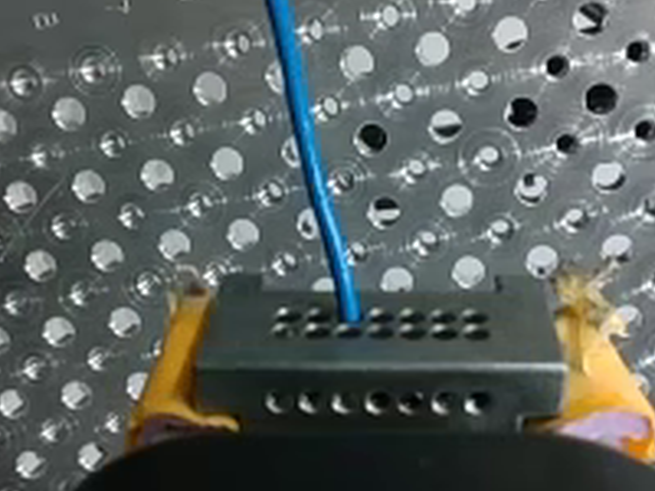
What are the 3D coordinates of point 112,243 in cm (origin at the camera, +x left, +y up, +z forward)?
(6.2, 0.0, 28.9)

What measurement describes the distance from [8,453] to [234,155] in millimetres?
121

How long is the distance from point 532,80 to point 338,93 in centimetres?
5.4

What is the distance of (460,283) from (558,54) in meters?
0.070

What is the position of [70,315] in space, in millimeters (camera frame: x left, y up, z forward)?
(76, -21, 297)

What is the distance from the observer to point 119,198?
0.285 metres

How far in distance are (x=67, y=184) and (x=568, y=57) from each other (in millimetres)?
145

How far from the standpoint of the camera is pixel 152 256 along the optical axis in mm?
289

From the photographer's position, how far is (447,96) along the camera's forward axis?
0.896 ft

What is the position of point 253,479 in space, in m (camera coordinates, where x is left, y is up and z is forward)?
(0.006, -0.020, 0.083)

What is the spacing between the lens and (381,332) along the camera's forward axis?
11.5 cm

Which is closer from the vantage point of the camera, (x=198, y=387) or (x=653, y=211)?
(x=198, y=387)

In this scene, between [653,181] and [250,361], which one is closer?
[250,361]

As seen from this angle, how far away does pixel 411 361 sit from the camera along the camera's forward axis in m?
0.108

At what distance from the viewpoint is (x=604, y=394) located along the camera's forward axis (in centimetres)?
10.9

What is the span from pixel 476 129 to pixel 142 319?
0.112 metres

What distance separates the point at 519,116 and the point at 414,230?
44 mm

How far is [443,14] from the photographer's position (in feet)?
0.883

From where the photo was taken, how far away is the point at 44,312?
297mm

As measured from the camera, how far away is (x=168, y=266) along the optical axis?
11.37 inches

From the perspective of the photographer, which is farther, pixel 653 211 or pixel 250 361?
pixel 653 211
